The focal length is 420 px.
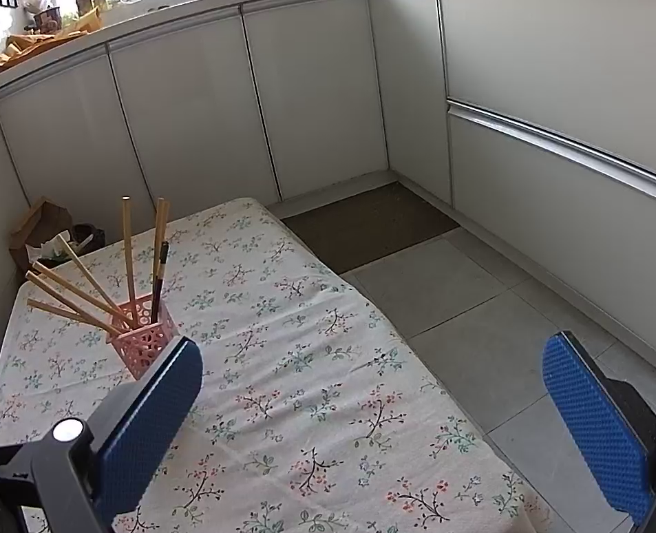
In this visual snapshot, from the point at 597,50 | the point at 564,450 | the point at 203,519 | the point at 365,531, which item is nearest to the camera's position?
the point at 365,531

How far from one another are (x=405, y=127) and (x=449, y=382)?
0.793 metres

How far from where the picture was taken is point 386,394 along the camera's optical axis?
0.437 metres

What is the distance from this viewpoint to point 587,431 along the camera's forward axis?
0.084m

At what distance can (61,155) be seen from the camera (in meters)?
1.040

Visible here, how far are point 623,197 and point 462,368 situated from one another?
0.455 m

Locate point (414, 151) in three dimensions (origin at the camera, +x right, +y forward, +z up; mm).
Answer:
(262, 1252, 353)

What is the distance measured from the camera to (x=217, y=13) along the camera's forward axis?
3.315 feet

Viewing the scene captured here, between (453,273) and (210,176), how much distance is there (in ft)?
2.509

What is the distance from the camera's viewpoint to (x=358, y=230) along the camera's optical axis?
4.337 feet

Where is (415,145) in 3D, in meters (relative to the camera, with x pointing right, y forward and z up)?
(0.262, 1.229, 0.364)

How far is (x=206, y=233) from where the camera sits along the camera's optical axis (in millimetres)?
801

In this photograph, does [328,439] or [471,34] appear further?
[471,34]

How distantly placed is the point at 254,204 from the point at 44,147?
0.727 meters

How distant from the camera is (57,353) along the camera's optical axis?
57.8cm

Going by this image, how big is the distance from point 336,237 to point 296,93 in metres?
0.460

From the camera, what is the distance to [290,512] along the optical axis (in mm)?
344

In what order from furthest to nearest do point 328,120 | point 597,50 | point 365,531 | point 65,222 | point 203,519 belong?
point 328,120
point 65,222
point 597,50
point 203,519
point 365,531

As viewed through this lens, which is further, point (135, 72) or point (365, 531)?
point (135, 72)

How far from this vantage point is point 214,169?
4.073 feet

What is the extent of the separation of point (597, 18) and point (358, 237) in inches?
36.51

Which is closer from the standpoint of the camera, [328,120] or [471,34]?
[471,34]

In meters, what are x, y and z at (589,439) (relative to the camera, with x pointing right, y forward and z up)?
(0.061, 0.082, -0.044)
